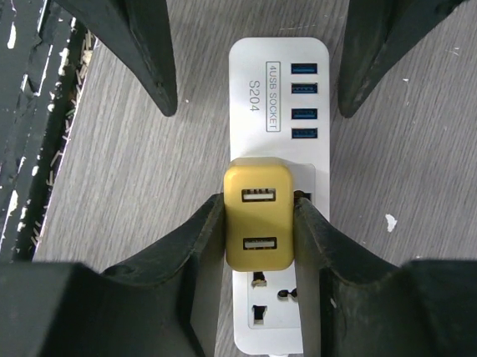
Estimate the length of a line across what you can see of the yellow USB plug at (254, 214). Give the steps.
Physical size: about 2.4 cm
Edges: (226, 215), (292, 214)
Size in the image = sqrt((292 - 226)^2 + (215 - 214)^2) = 66 px
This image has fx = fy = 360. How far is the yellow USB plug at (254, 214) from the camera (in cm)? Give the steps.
Depth = focal length * physical size / size in the image = 360 * 2.4 / 66 = 13.1 cm
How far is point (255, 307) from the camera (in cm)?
18.0
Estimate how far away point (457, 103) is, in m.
0.208
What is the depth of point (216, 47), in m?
0.201
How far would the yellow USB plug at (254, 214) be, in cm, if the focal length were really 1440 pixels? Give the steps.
Depth = focal length * physical size / size in the image = 1440 * 2.4 / 66 = 52.4 cm
